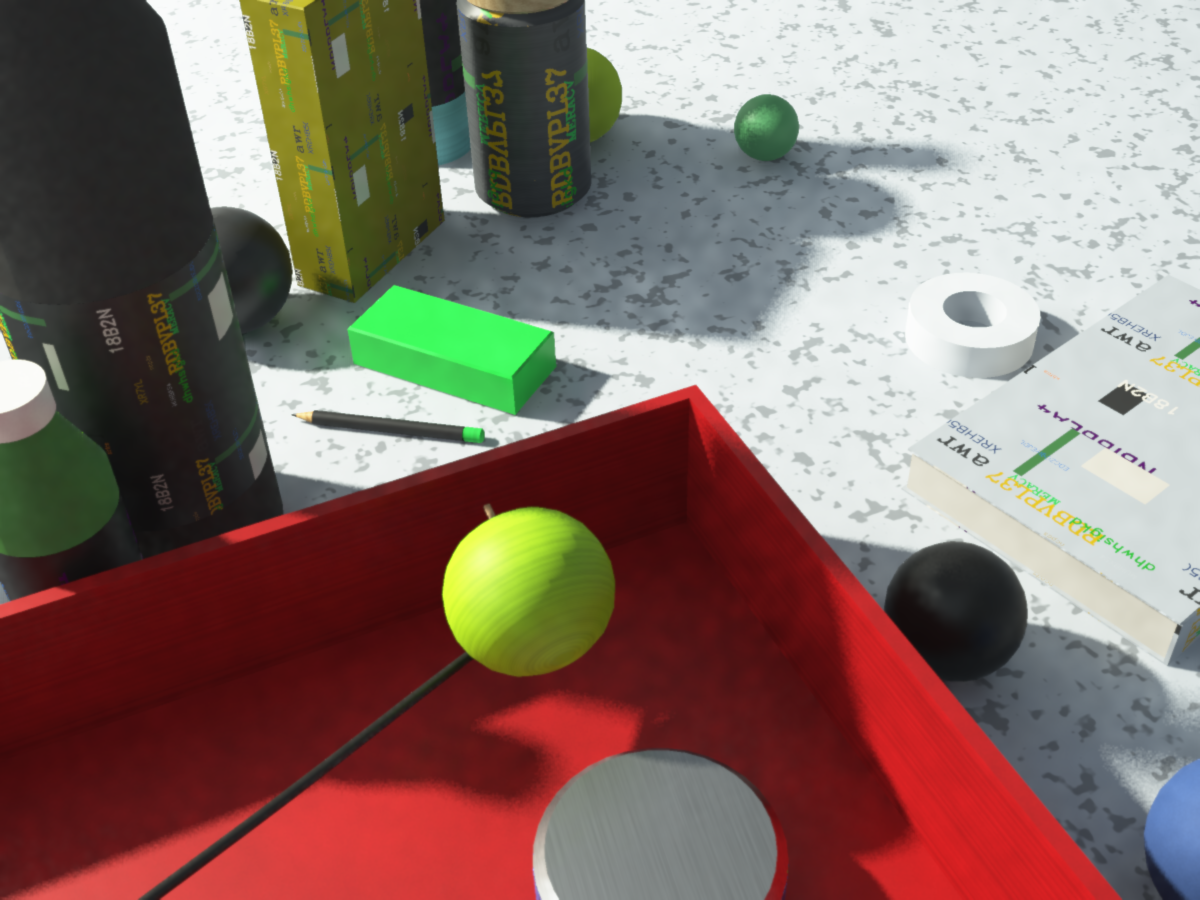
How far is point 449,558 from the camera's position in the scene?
0.578 meters

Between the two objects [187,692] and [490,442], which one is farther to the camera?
[490,442]

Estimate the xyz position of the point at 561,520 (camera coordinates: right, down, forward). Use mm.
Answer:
(-13, 25, 492)

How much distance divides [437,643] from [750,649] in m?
0.129

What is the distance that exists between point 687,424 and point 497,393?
0.429 feet

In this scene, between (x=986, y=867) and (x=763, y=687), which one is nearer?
(x=986, y=867)

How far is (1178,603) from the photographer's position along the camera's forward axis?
55.6cm

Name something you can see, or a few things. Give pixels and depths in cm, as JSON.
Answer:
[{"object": "pen", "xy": [393, 425], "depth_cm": 67.9}, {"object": "book", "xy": [1091, 470], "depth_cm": 61.4}]

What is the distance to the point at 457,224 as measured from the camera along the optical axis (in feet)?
2.700

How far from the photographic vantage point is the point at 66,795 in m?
0.528

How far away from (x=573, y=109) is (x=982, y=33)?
366 mm

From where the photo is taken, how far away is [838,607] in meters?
0.508

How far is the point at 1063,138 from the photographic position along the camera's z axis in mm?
879

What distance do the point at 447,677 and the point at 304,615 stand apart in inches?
3.55

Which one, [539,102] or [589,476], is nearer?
[589,476]

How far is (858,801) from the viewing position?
51.7 centimetres

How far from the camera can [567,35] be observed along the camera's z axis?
75.6 centimetres

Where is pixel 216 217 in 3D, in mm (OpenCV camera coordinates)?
(-194, -118, 710)
